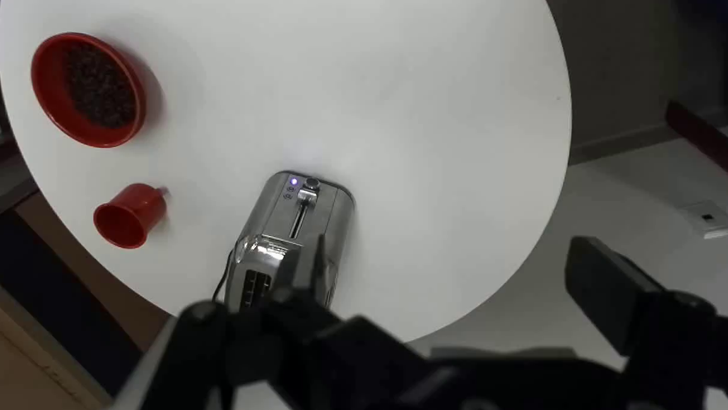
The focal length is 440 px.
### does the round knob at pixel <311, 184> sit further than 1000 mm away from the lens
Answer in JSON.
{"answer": false}

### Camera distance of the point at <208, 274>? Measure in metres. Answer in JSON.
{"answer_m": 0.876}

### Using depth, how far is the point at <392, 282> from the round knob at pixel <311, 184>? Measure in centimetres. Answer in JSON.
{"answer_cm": 26.1}

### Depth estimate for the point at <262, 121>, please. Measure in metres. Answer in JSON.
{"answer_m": 0.676}

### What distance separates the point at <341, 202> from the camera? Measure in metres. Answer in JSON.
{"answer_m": 0.677}

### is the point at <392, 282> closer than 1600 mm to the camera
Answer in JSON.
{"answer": true}

